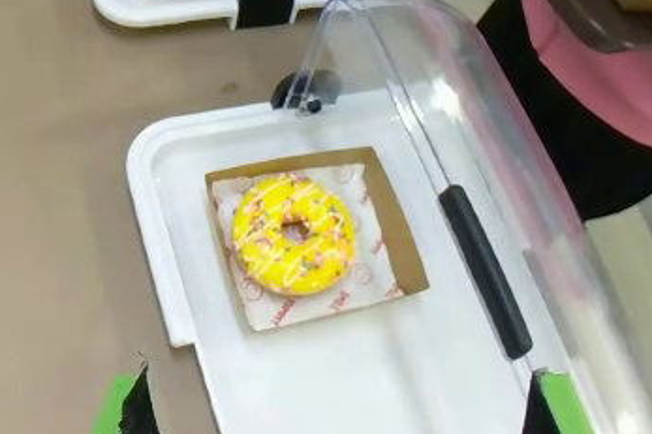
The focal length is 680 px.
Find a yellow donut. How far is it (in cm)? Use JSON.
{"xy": [294, 228], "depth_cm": 50.0}
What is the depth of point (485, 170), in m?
0.371
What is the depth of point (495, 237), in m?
0.346
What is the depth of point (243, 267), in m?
0.486
